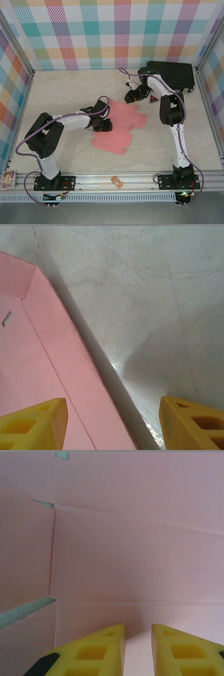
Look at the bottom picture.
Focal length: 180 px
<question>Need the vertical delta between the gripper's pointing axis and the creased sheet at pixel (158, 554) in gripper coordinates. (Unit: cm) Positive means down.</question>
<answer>-3.5</answer>
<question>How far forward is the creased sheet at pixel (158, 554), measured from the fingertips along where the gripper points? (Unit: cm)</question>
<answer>1.9</answer>
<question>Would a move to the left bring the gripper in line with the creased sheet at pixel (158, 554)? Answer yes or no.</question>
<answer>no</answer>
